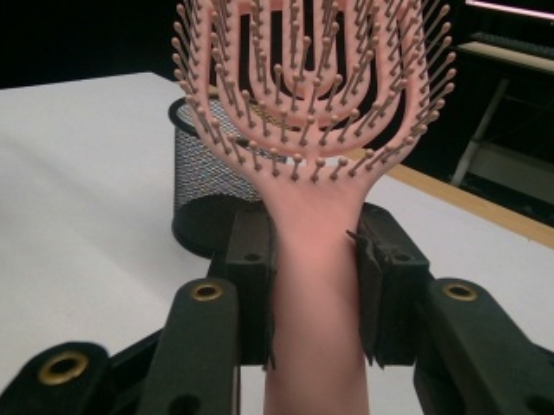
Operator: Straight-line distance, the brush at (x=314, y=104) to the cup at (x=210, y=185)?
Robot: Around 17.3 cm
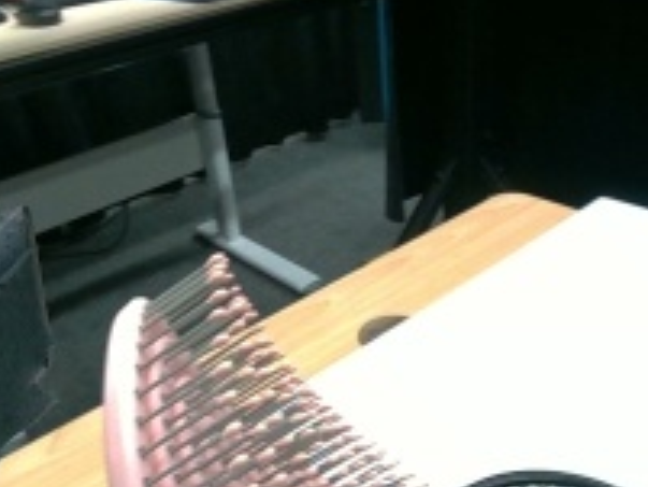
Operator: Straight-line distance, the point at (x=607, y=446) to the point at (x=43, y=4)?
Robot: Around 121.5 cm
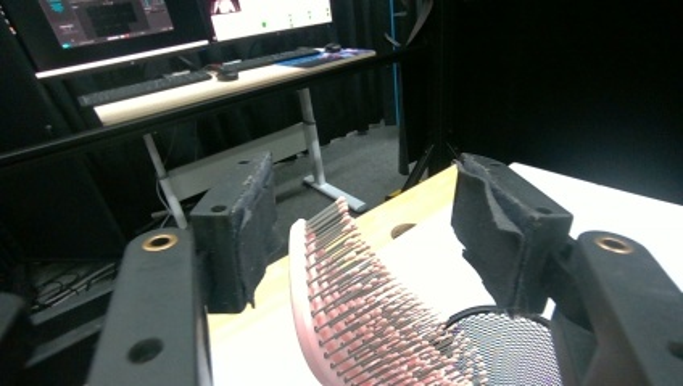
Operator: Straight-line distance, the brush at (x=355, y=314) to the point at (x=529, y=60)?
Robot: Around 130.7 cm
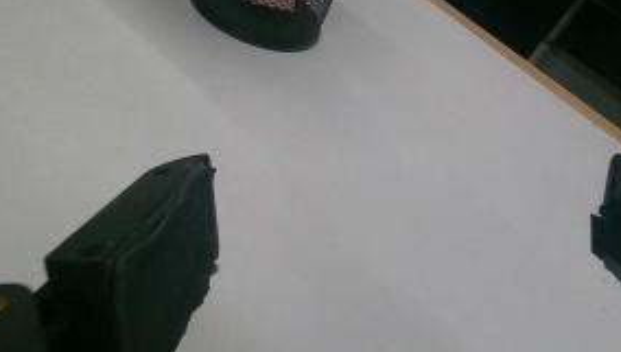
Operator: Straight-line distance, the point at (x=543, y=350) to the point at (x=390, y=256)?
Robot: Around 7.5 cm
